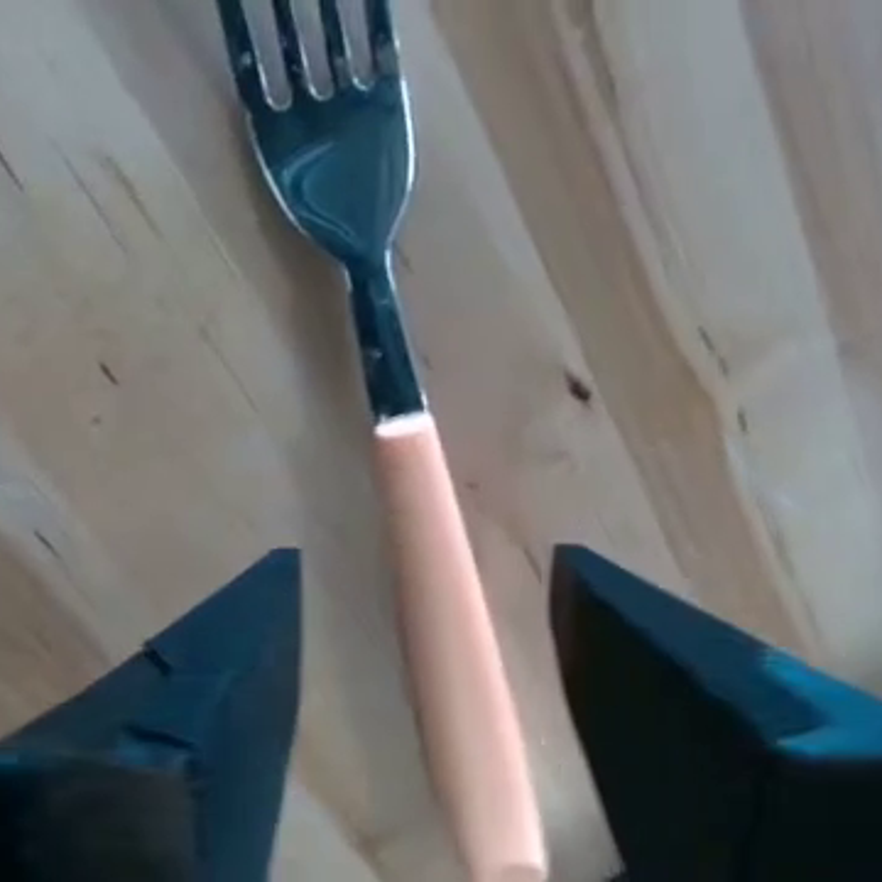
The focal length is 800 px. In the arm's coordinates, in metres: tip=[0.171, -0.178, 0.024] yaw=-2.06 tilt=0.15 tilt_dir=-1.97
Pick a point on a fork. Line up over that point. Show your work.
Fork: at (395, 466)
Where the gripper would land: (387, 482)
Offset right in the image ≈ 0.002 m
Offset up in the image ≈ 0.003 m
Image right, in the arm's axes = (cos(yaw), sin(yaw)) = (cos(-2.06), sin(-2.06)) = (-0.470, -0.883)
Image up, in the arm's axes = (-sin(yaw), cos(yaw)) = (0.883, -0.470)
Move = offset right × image right + offset up × image up = 0.002 × (-0.470, -0.883) + 0.003 × (0.883, -0.470) = (0.002, -0.003) m
Target = tip + move = (0.171, -0.178) + (0.002, -0.003) = (0.173, -0.181) m
Distance to move = √(0.002² + (-0.003)²) = 0.004 m
Lined up to begin with (within 0.02 m)? 0.004 < 0.02, so yes
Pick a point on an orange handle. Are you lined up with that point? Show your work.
Orange handle: at (449, 662)
Where the gripper would land: (387, 482)
Offset right in the image ≈ 0.012 m
Offset up in the image ≈ -0.038 m
Image right, in the arm's axes = (cos(yaw), sin(yaw)) = (cos(-2.06), sin(-2.06)) = (-0.470, -0.883)
Image up, in the arm's axes = (-sin(yaw), cos(yaw)) = (0.883, -0.470)
Move = offset right × image right + offset up × image up = 0.012 × (-0.470, -0.883) + (-0.038) × (0.883, -0.470) = (-0.039, 0.007) m
Target = tip + move = (0.171, -0.178) + (-0.039, 0.007) = (0.132, -0.171) m
Distance to move = √((-0.039)² + 0.007²) = 0.040 m
Lined up (within 0.02 m)? 0.040 ≥ 0.02, so no
